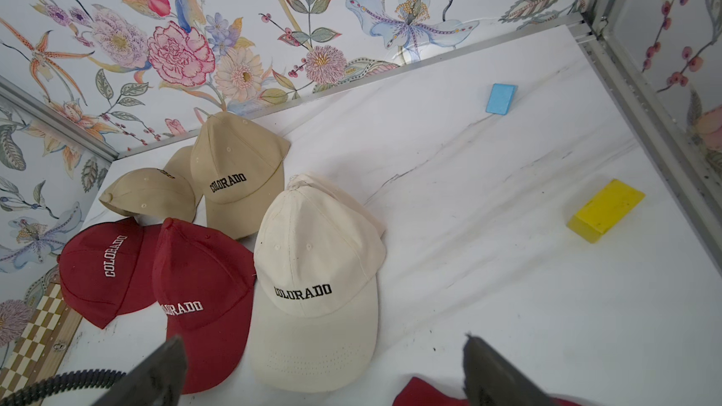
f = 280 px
> What lateral offset separates the yellow block from the gripper's fingertips, in cm?
right: 29.8 cm
> What lateral offset separates the cream cap from the gripper's fingertips, in cm?
left: 0.8 cm
> Would the gripper still be short of the cream cap after advancing 8 cm in the direction it points?
yes
> the depth at the yellow block, in cm?
29.8 cm
